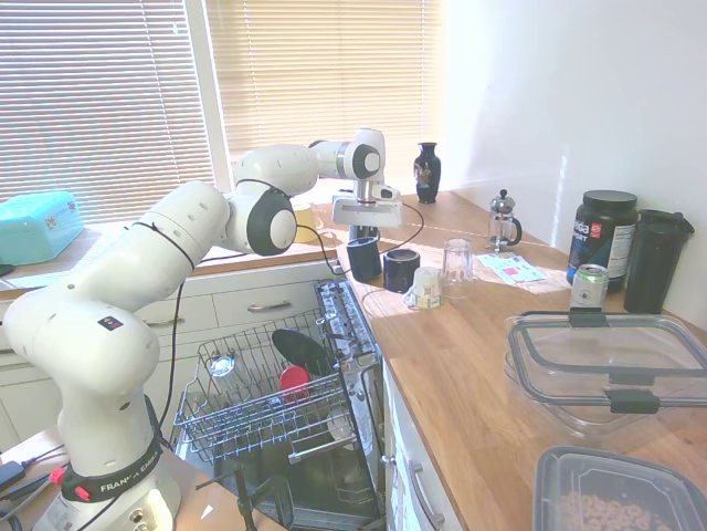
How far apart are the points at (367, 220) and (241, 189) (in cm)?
46.2
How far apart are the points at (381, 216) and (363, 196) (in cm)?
7.3
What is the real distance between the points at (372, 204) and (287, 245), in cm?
44.6
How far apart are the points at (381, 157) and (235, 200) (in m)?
0.491
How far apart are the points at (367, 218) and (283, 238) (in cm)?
47.1
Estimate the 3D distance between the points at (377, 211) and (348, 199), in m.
0.087
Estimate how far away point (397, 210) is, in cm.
115.2
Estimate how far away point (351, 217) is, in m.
1.204
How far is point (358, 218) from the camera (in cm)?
119.9
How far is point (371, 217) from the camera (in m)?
1.185
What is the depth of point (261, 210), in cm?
73.5
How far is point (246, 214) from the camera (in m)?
0.742
